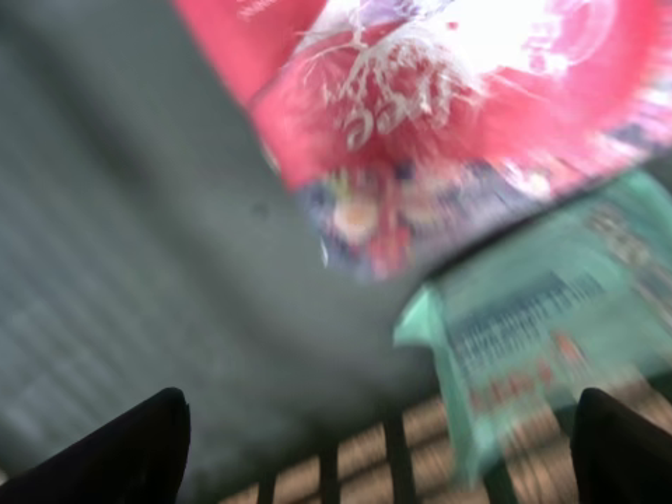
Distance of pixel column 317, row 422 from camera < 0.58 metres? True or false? true
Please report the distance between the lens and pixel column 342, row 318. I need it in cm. About 22.0 centimetres from the camera.
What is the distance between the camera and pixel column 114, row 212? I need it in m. The camera is 0.212 metres from pixel column 114, row 212.
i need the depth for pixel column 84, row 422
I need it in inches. Somewhere near 9.7 inches.
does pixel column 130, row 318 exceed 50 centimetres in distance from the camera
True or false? false
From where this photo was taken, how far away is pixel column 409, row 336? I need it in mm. Close to 219 millimetres.
